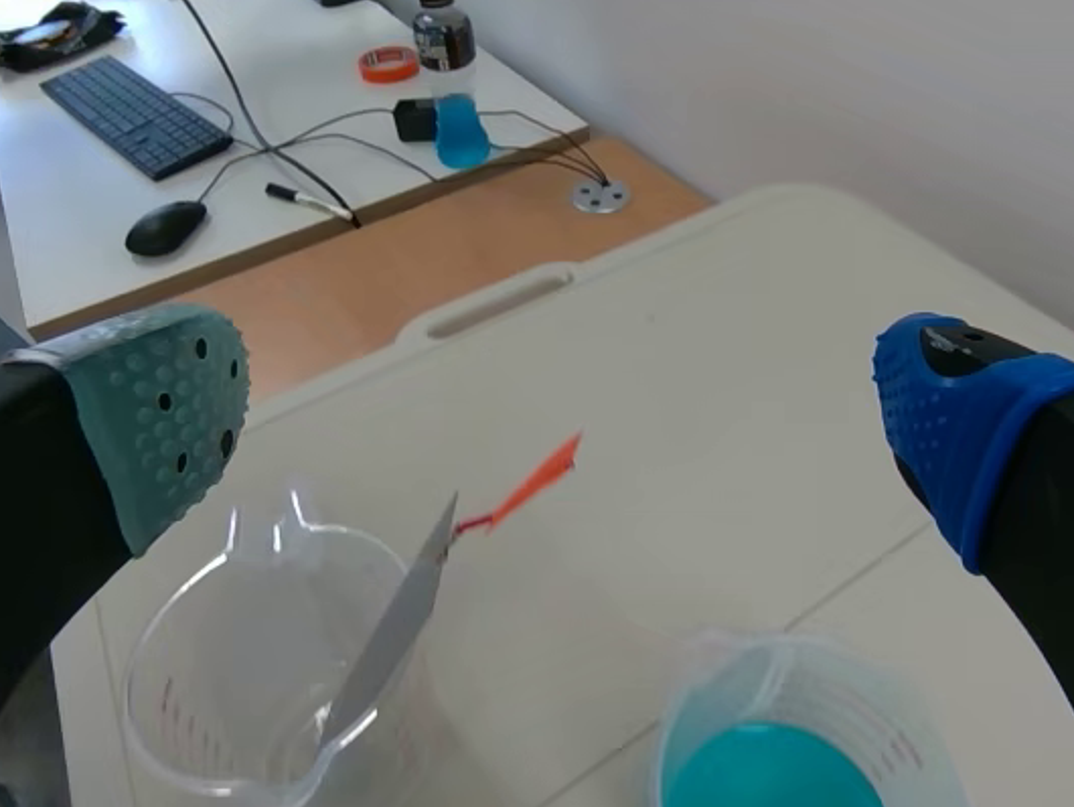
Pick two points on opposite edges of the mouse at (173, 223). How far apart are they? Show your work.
Real size ≈ 9.6 cm
Edge pixels: (129, 253), (202, 204)
Size in the image = √((202 − 129)² + (253 − 204)²) = 88 px
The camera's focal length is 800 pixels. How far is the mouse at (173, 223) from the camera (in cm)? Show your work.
Distance = focal length × real size / size in the image = 800 × 9.6 / 88 = 87.3 cm
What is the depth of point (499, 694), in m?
0.33
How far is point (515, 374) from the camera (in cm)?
46.7
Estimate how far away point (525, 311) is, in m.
0.51
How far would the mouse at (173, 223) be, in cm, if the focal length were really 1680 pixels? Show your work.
Distance = focal length × real size / size in the image = 1680 × 9.6 / 88 = 183.3 cm
